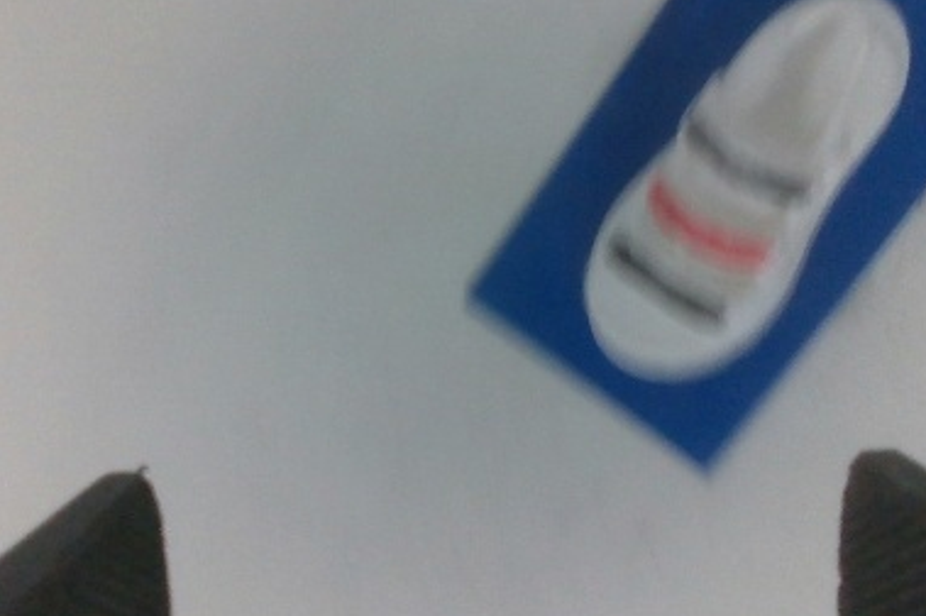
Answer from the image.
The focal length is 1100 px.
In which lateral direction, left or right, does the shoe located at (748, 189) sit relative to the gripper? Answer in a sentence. For alignment with the shoe located at (748, 189), the direction of travel is right.
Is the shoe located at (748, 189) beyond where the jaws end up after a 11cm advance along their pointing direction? Yes
